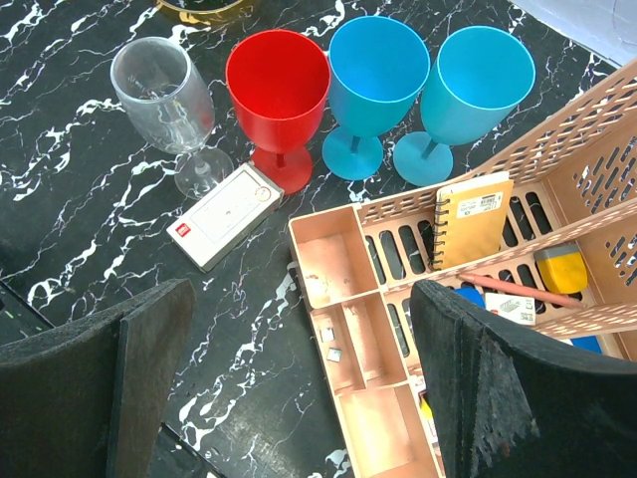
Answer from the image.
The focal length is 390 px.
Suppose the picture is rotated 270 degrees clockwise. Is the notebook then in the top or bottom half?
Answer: top
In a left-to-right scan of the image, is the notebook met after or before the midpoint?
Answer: after
